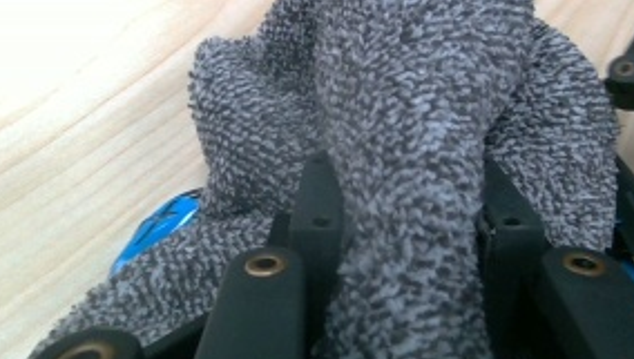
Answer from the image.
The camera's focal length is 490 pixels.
1. What's the range from the camera to the grey cloth @ (414,81), in centimeters? Use a full sentence.
The photo places the grey cloth @ (414,81) at a depth of 7.8 cm.
2. For the log: distance between the surface at (97,137) and the grey cloth @ (414,81), in centimeters? Reply in plain English.
Straight-line distance, the surface at (97,137) to the grey cloth @ (414,81): 11.7 cm.
3. Next: depth of the surface at (130,39) minus depth of the surface at (179,217). Give it in centimeters. Use a full sentence.
From the camera, the surface at (130,39) is more distant than the surface at (179,217) by 7.0 cm.
4. Out of the surface at (454,27) and the surface at (97,137), which one is the farther away? Use a full sentence.
For the surface at (454,27) versus the surface at (97,137), the deeper object is the surface at (97,137).
5. Distance of the surface at (438,226) from the lens, in centimeters? Use a full sentence.
Along the camera's viewing axis, the surface at (438,226) is 6.8 cm out.
6. Looking at this photo, what's the depth of the surface at (382,331), in centimeters? Use a full sentence.
In this image, the depth of the surface at (382,331) is roughly 6.6 cm.
